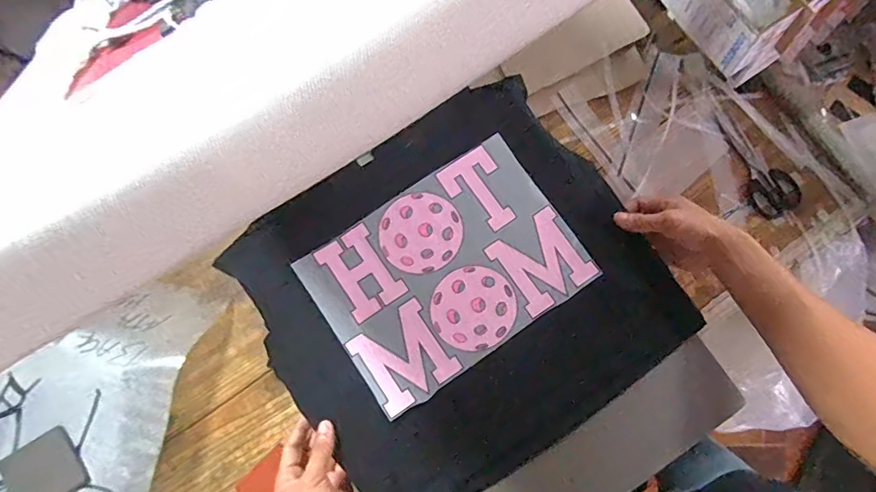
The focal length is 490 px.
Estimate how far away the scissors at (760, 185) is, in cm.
71.2
